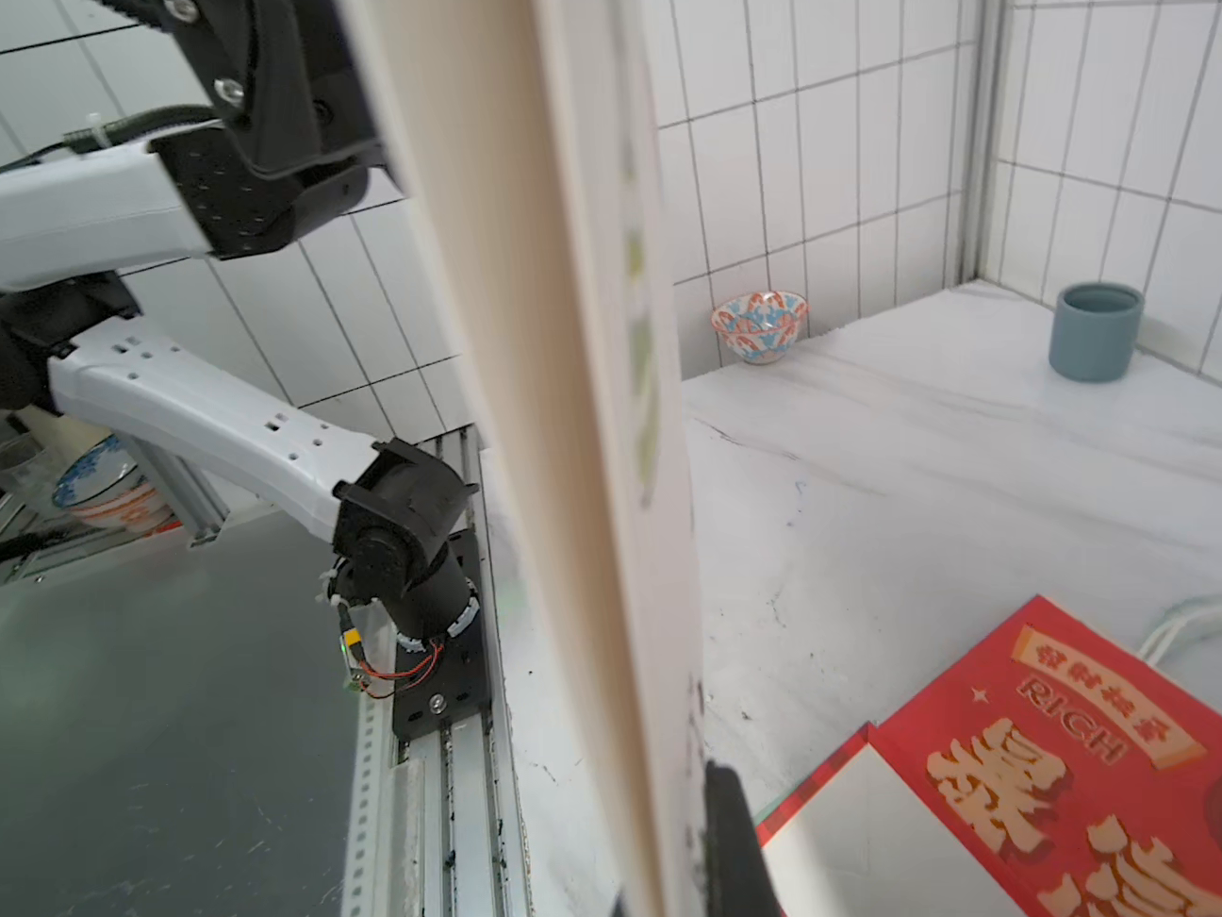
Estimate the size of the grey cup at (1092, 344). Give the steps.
Actual span ≈ 9.8 cm
Endpoints: (1086, 382), (1103, 282)
Span in pixels = √((1103 - 1086)² + (382 - 282)²) = 101 px
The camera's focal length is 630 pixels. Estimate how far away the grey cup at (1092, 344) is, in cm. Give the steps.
Depth = focal length × actual span / span in pixels = 630 × 9.8 / 101 = 61.1 cm
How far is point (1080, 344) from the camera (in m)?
0.623
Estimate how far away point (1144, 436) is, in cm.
55.8
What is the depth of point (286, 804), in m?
0.427
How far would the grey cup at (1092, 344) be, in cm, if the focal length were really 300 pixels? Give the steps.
Depth = focal length × actual span / span in pixels = 300 × 9.8 / 101 = 29.1 cm
